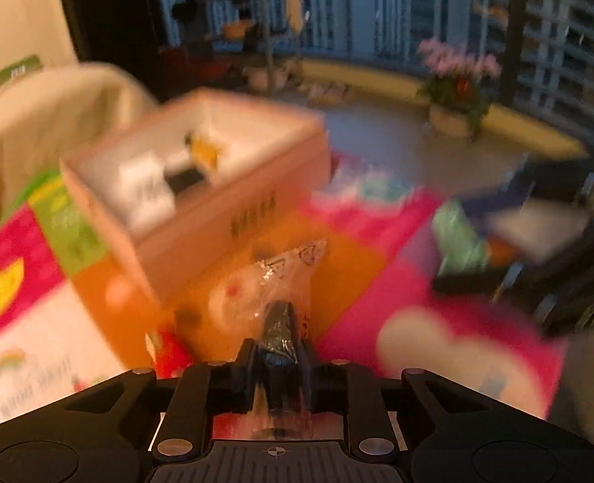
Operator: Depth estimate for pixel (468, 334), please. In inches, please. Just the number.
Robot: 7.7
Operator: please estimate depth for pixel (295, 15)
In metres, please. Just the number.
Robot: 1.861
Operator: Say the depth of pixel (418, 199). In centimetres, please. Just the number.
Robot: 30.5
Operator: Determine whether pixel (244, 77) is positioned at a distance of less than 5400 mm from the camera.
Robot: yep
